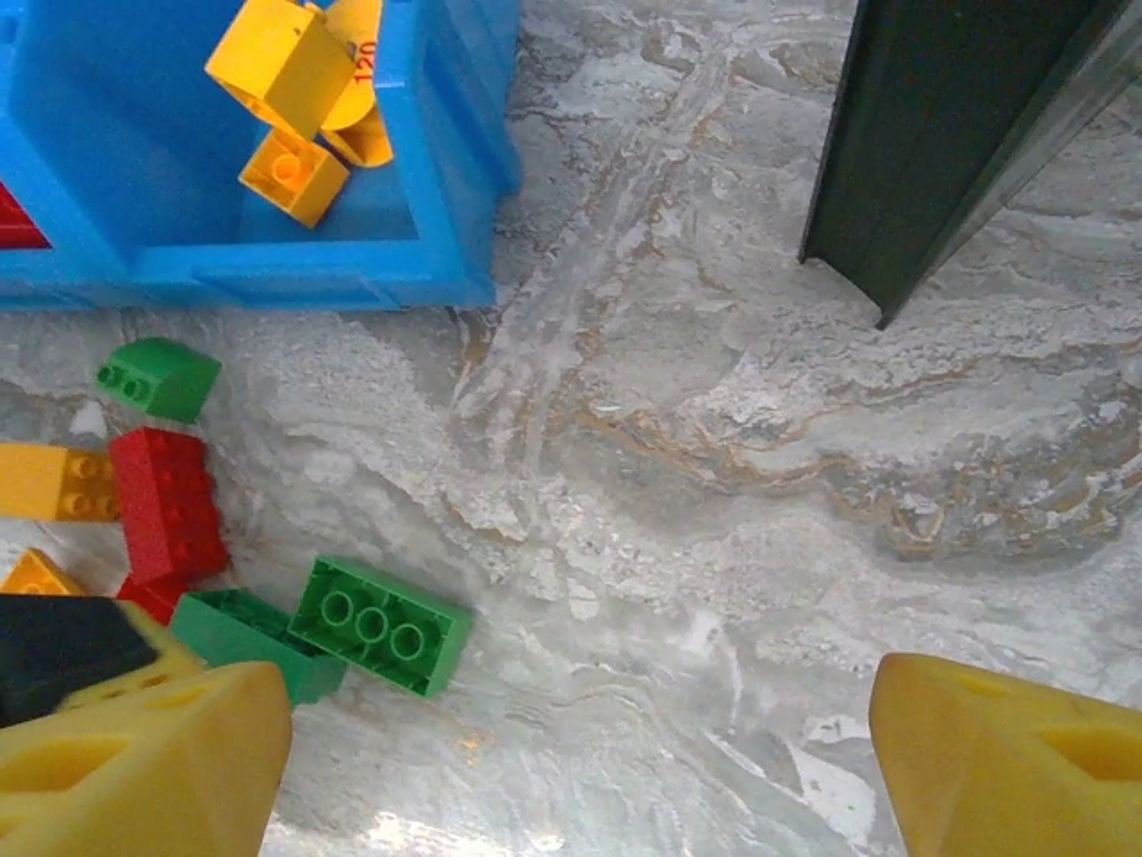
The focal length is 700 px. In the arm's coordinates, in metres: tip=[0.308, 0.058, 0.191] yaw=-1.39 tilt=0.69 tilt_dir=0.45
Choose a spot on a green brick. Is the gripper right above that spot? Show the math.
Green brick: at (156, 375)
Going straight down, the gripper lands at: (680, 620)
Error right in the image ≈ -0.215 m
Error up in the image ≈ 0.103 m
Image right, in the arm's axes = (cos(yaw), sin(yaw)) = (cos(-1.39), sin(-1.39)) = (0.180, -0.984)
Image up, in the arm's axes = (-sin(yaw), cos(yaw)) = (0.984, 0.180)
Move = error right × image right + error up × image up = -0.215 × (0.180, -0.984) + 0.103 × (0.984, 0.180) = (0.063, 0.230) m
Target = tip + move = (0.308, 0.058) + (0.063, 0.230) = (0.371, 0.288) m
Length of the move = √(0.063² + 0.230²) = 0.238 m
Lined up (within 0.02 m)? 0.238 ≥ 0.02, so no
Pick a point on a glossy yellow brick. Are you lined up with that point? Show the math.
Glossy yellow brick: at (49, 482)
Going straight down, the gripper lands at: (680, 620)
Error right in the image ≈ -0.262 m
Error up in the image ≈ 0.059 m
Image right, in the arm's axes = (cos(yaw), sin(yaw)) = (cos(-1.39), sin(-1.39)) = (0.180, -0.984)
Image up, in the arm's axes = (-sin(yaw), cos(yaw)) = (0.984, 0.180)
Move = error right × image right + error up × image up = -0.262 × (0.180, -0.984) + 0.059 × (0.984, 0.180) = (0.011, 0.268) m
Target = tip + move = (0.308, 0.058) + (0.011, 0.268) = (0.319, 0.326) m
Length of the move = √(0.011² + 0.268²) = 0.268 m
Lined up (within 0.02 m)? 0.268 ≥ 0.02, so no
